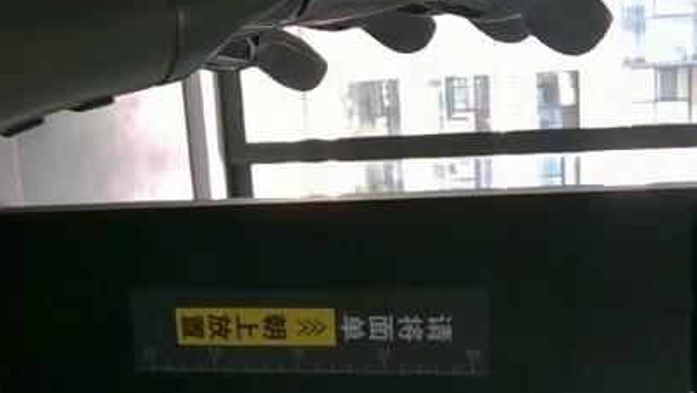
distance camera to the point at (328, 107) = 2.85m
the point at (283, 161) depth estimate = 2.88m
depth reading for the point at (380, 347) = 0.44m
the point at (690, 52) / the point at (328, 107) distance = 1.31m
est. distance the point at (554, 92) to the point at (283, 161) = 1.04m
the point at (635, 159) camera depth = 2.63m
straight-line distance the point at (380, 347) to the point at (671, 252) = 0.18m
